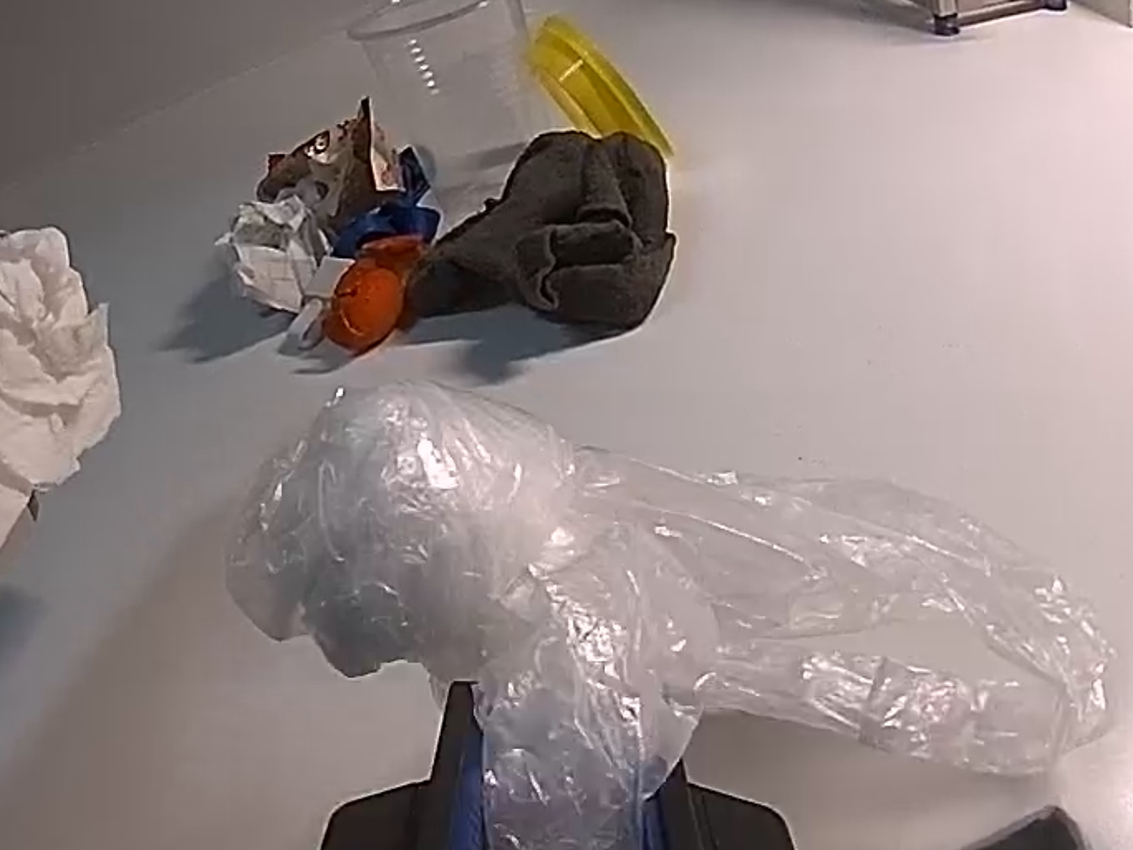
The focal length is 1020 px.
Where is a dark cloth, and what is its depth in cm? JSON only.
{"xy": [564, 234], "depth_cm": 29.3}
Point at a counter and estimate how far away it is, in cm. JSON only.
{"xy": [1125, 386], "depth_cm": 23.6}
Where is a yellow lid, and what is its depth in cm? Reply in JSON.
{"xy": [595, 68], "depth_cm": 35.5}
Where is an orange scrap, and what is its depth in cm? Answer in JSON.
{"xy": [366, 302], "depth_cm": 34.2}
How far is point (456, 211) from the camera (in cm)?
39.6
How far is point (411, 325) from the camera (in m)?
0.356
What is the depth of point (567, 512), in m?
0.128
